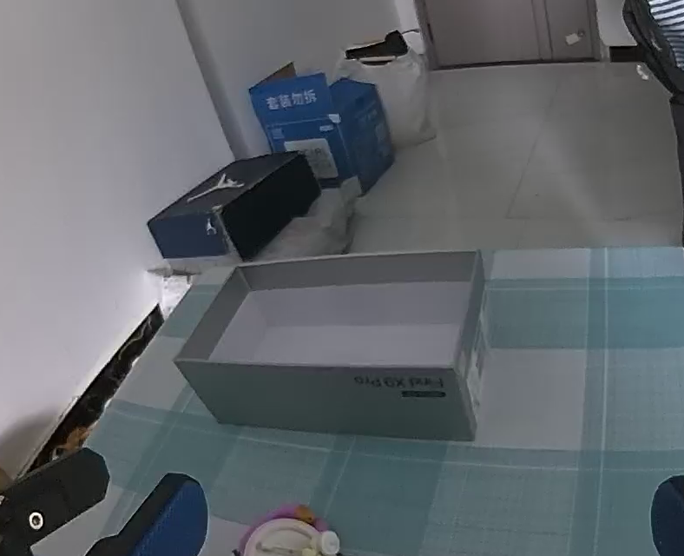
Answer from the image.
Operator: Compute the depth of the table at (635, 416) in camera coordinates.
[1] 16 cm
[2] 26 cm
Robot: [2]
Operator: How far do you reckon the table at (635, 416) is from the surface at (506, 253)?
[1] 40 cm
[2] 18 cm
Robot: [2]
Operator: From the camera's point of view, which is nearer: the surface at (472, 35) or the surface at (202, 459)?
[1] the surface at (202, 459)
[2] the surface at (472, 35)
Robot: [1]
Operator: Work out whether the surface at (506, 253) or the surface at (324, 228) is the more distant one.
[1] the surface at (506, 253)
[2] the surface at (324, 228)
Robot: [2]
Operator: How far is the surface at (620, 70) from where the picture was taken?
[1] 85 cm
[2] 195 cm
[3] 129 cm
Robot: [2]
